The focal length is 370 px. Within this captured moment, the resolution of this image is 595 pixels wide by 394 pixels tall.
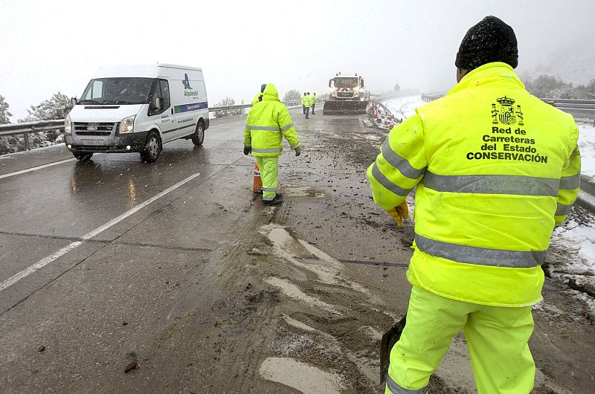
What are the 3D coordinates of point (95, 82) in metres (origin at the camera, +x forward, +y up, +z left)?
(9.64, 3.00, 5.27)

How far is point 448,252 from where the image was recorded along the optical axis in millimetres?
1685

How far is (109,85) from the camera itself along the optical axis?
9562mm

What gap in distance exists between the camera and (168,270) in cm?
400

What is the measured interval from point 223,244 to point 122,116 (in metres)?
5.80

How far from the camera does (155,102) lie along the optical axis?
945 cm

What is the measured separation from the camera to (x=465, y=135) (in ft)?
5.30

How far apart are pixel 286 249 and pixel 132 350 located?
7.04ft

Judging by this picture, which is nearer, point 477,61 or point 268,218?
point 477,61

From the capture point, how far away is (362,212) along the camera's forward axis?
5984 mm

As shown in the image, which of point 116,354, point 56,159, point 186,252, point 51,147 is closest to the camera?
point 116,354

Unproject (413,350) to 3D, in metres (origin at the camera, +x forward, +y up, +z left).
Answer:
(1.74, -0.72, -0.54)

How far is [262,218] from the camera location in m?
5.61

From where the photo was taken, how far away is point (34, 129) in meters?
11.4

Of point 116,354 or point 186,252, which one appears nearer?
point 116,354

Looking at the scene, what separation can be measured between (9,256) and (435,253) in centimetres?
474

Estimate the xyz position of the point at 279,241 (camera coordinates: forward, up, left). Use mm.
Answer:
(4766, -580, 235)

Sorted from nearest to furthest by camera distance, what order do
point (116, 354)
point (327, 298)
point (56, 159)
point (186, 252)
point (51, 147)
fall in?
point (116, 354) < point (327, 298) < point (186, 252) < point (56, 159) < point (51, 147)

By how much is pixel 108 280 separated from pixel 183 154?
24.8 ft

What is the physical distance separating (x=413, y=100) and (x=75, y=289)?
162 ft

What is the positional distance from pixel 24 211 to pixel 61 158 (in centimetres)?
481

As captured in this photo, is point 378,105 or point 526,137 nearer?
point 526,137

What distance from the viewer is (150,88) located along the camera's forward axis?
949 cm
